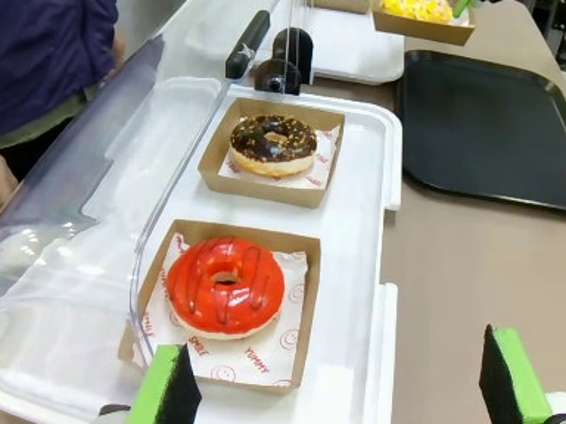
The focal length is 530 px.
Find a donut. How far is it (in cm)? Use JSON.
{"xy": [226, 281], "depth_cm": 41.3}
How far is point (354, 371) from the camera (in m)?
0.391
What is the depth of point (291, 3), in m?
0.537
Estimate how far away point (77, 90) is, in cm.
65.9
